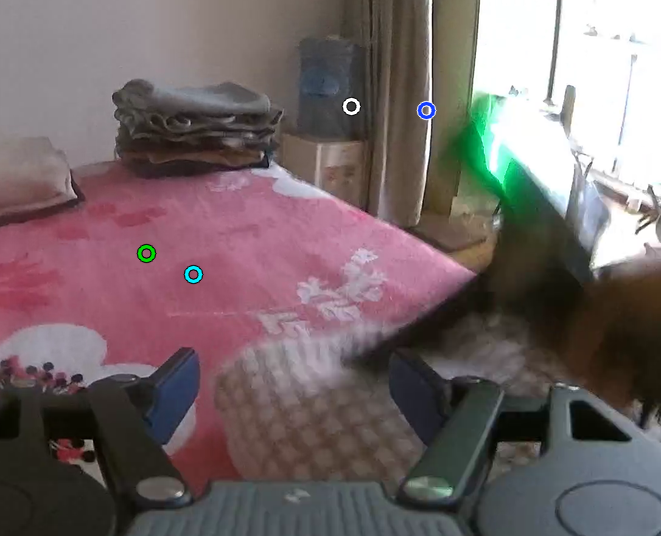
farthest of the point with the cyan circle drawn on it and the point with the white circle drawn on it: the point with the white circle drawn on it
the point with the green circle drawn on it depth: 0.485m
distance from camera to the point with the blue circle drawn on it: 1.585m
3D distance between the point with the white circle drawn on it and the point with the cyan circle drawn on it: 1.319m
